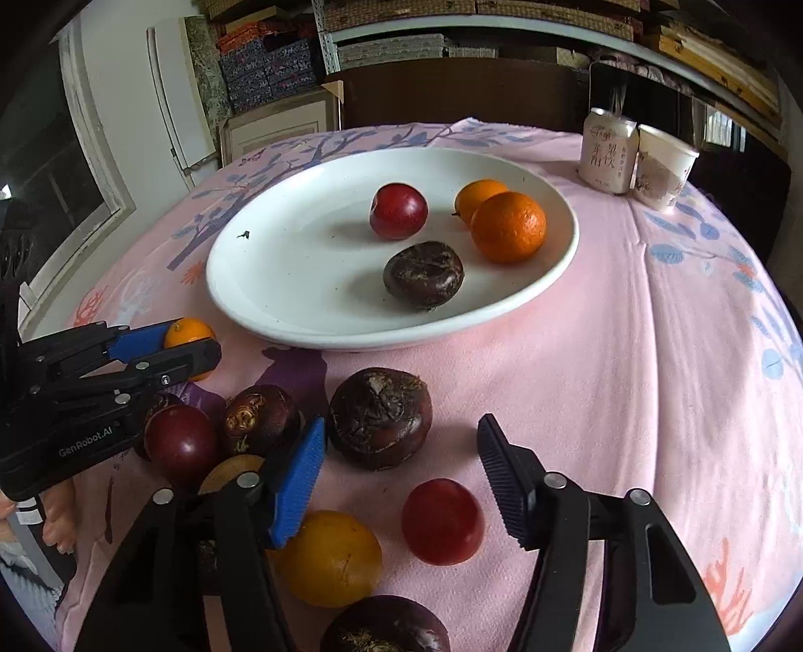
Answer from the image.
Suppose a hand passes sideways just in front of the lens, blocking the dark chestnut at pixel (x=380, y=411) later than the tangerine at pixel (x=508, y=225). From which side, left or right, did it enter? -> Right.
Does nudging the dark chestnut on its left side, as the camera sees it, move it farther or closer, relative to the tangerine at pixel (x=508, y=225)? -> Closer.
